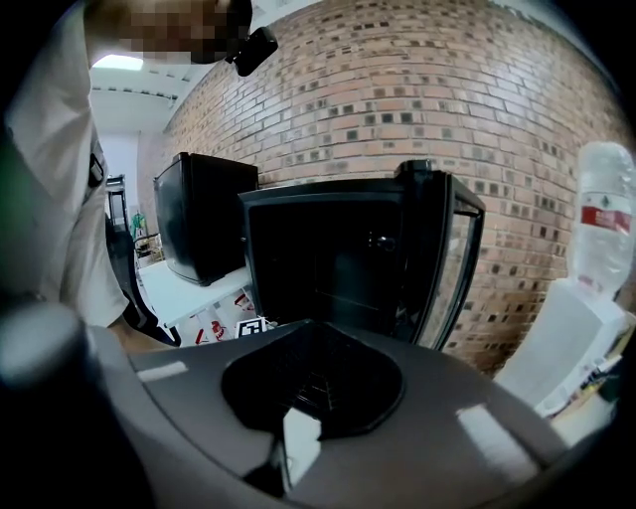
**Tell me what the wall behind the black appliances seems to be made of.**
The wall seems to be made of brick.

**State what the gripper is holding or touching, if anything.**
The gripper doesn't appear to be holding anything, though a small white piece shows near its dark central part.

**From where this photo was taken, how far away is the fridge seen at (339, 259)?**
55.9 cm

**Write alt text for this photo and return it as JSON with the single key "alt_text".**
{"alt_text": "Fisheye view of a room with two black box-shaped appliances in front of a brick wall, a person in a light top on the left, and a water dispenser on the right."}

**Point (247, 231) closer than point (225, 153)? Reply YES or NO.**
YES

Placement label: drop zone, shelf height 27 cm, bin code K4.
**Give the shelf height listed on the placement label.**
The shelf height listed is 27 cm.

